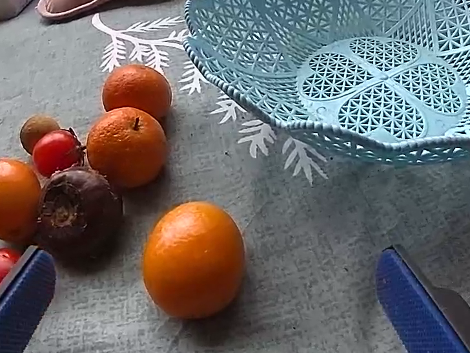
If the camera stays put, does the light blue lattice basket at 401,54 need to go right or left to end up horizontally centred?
left
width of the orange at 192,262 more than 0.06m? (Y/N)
N
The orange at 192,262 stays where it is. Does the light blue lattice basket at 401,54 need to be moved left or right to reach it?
left
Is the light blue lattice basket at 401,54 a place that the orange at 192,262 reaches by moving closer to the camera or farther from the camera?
farther
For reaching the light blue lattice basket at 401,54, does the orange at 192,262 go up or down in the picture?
up
